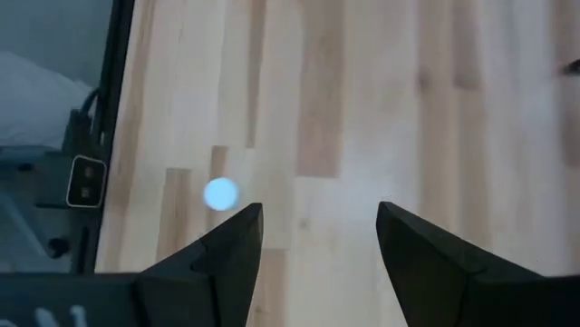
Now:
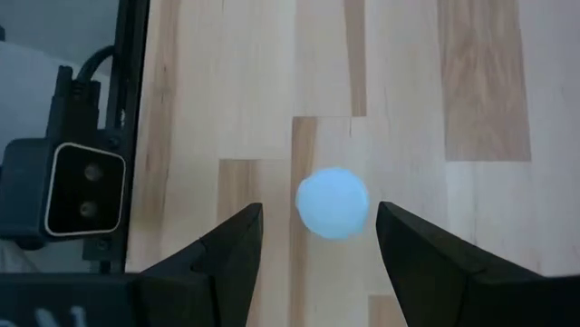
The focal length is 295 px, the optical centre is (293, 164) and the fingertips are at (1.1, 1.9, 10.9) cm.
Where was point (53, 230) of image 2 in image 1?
[70, 203]
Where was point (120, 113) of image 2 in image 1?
[100, 133]
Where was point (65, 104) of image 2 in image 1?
[74, 130]
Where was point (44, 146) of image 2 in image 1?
[67, 157]
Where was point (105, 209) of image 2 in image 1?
[93, 193]
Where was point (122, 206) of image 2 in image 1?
[102, 193]
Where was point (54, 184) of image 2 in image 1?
[72, 179]
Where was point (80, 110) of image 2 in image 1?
[82, 134]
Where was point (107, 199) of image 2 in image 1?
[95, 187]
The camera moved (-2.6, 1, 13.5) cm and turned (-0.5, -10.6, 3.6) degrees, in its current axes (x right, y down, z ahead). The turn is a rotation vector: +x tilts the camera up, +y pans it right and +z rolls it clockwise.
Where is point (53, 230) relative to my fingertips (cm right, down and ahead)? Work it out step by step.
In image 1: (70, 203)
Lens distortion: small
With the camera's turn undone = (70, 203) rotated by (0.5, 10.6, -3.6) degrees = (149, 207)
Disparity in x = 149 - 53 = 96 px
Pixels from centre = 149 - 293 = -144 px
Depth = (focal length * move right - pixels from centre * move ahead) / disparity = (295 * (-2.6) - (-144) * 13.5) / 96 = (-767 - (-1944)) / 96 = 1177 / 96 = 12.3 cm
Right of the camera: about -10.2 cm
Down from the camera: about 2.8 cm
From the fingertips = (right, down, depth) - fingertips = (-10.2, 2.8, 12.3) - (1.1, 1.9, 10.9) = (-11.3, 0.9, 1.4) cm
If I closed now, would that point be between the fingertips? no
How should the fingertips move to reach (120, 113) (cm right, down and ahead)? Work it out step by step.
In image 1: (100, 133)
Lens distortion: small
With the camera's turn undone = (100, 133) rotated by (0.5, 10.6, -3.6) degrees = (169, 143)
Disparity in x = 169 - 120 = 49 px
Pixels from centre = 169 - 293 = -124 px
Depth = (focal length * move right - pixels from centre * move ahead) / disparity = (295 * (-2.6) - (-124) * 13.5) / 49 = (-767 - (-1674)) / 49 = 907 / 49 = 18.5 cm
Right of the camera: about -11.1 cm
Down from the camera: about -3.2 cm
From the fingertips = (right, down, depth) - fingertips = (-11.1, -3.2, 18.5) - (1.1, 1.9, 10.9) = (-12.2, -5.1, 7.6) cm
If I closed now, would that point be between the fingertips? no
